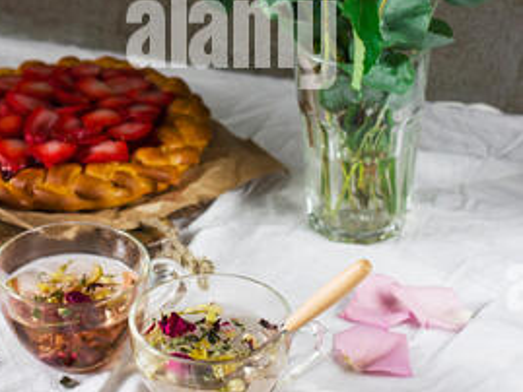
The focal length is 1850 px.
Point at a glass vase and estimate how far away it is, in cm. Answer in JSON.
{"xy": [358, 152], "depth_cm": 135.9}
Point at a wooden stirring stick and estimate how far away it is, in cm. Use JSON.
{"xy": [327, 295], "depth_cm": 117.7}
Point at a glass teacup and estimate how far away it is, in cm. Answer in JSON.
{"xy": [228, 371], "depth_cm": 112.9}
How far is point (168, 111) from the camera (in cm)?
149.2
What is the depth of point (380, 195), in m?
1.378
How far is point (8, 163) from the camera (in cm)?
139.8
